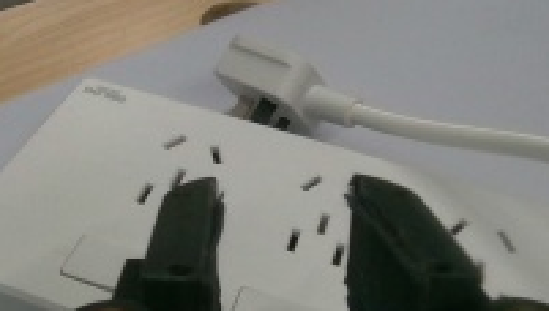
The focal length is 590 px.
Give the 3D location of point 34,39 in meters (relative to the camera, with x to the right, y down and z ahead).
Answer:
(-0.122, -0.059, 0.294)

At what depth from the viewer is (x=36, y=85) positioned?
10.58 inches

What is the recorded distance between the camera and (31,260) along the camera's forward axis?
144mm

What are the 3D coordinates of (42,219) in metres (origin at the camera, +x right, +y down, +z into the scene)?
(-0.062, 0.017, 0.154)

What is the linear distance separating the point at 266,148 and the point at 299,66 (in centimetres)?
3.2

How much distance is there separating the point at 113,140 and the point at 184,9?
0.564ft

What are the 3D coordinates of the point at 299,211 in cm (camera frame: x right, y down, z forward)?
(0.7, 1.6, 16.9)

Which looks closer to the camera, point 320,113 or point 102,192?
point 102,192

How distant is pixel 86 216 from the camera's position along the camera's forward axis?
157 mm

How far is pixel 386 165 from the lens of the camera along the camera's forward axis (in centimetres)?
18.9

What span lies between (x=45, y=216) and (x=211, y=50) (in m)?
0.133

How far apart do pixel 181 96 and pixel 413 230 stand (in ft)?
0.552

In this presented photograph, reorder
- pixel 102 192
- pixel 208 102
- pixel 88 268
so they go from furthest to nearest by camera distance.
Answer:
pixel 208 102
pixel 102 192
pixel 88 268

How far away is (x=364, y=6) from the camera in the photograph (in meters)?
0.314

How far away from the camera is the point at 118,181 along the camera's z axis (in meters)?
0.168

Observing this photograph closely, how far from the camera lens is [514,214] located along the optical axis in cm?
18.1

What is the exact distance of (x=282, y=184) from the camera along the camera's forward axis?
0.176 m

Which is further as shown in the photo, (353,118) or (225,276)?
(353,118)

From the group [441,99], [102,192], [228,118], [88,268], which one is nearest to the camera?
[88,268]

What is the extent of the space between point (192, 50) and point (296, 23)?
57mm

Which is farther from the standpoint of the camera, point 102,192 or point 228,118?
point 228,118

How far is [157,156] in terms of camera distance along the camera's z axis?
177mm

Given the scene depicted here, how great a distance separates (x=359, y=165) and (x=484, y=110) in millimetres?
100
